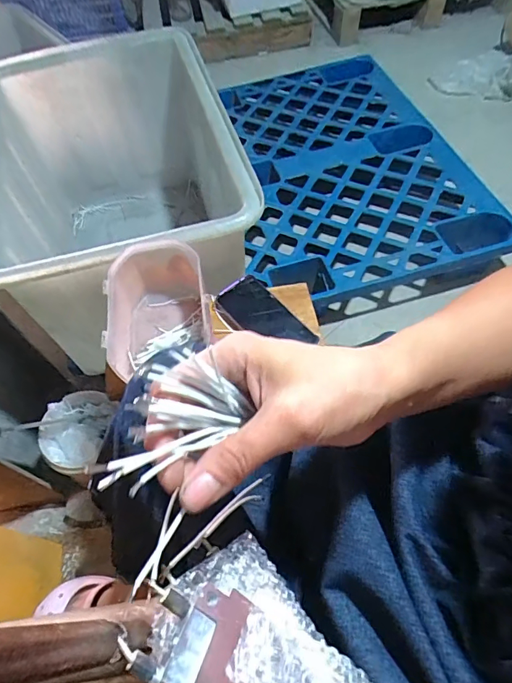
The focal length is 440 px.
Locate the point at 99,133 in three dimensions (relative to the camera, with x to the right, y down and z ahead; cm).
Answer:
(-39.4, -52.4, 110.8)

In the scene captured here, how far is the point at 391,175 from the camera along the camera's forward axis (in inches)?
50.00

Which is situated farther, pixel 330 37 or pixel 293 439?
pixel 330 37

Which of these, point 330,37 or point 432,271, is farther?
point 330,37

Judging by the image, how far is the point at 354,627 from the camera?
0.30 m

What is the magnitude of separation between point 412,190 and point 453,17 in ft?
3.51

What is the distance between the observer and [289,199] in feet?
4.22

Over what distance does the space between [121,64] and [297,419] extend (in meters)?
1.02

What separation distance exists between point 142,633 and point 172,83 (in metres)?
1.08

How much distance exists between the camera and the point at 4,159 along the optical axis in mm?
863

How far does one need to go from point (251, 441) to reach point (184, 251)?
0.49 m

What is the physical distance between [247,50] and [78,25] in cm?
65.0

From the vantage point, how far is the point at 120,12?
1599 mm

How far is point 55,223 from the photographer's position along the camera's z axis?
3.543 ft

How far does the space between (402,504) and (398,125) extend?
131.0 centimetres

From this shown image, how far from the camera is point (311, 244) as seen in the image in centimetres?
116.7

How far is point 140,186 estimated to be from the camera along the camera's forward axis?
1262mm

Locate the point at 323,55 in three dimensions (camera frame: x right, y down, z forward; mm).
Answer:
(289, -1227, 1920)

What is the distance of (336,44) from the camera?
1834mm

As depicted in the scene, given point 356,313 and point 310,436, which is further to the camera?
point 356,313

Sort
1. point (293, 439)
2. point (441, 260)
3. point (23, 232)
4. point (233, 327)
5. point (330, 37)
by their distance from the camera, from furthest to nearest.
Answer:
point (330, 37) > point (441, 260) > point (23, 232) > point (233, 327) > point (293, 439)

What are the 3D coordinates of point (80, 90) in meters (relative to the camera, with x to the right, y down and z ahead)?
(-0.401, -0.573, 1.007)

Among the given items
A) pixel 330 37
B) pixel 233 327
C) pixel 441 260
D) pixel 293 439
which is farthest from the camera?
pixel 330 37
